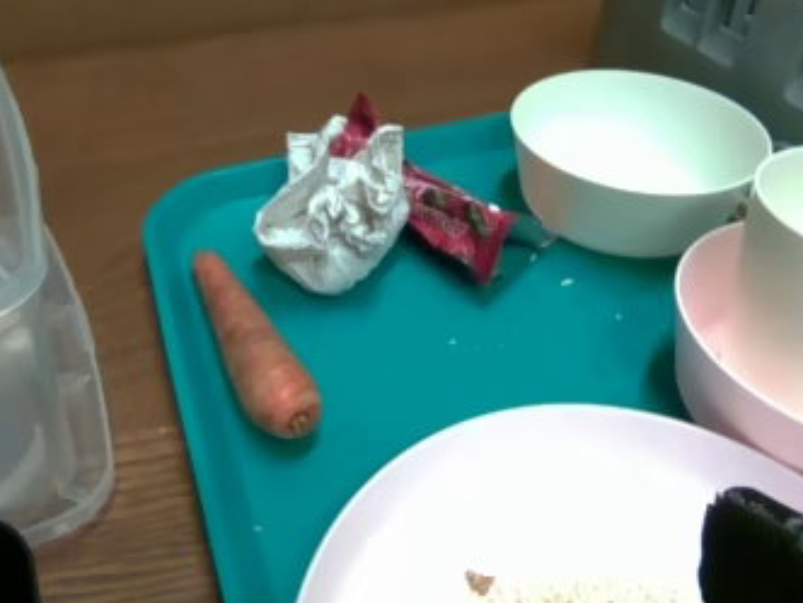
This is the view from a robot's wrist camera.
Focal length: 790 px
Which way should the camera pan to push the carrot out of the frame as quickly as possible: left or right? right
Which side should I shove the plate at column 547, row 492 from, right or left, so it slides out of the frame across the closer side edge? left
